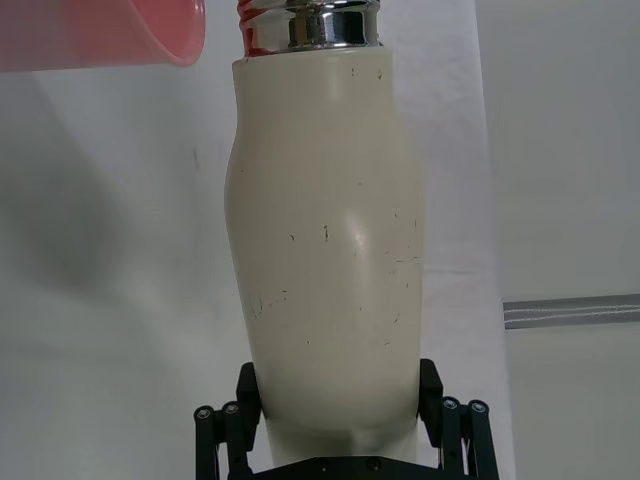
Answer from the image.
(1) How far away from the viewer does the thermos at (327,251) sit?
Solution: 11.1 cm.
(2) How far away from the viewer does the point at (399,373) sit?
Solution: 13.8 cm.
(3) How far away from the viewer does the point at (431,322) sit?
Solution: 53.4 cm.
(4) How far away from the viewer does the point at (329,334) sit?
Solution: 12.2 cm.
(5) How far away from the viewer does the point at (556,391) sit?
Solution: 73.3 cm.
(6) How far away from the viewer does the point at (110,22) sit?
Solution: 10.1 cm.
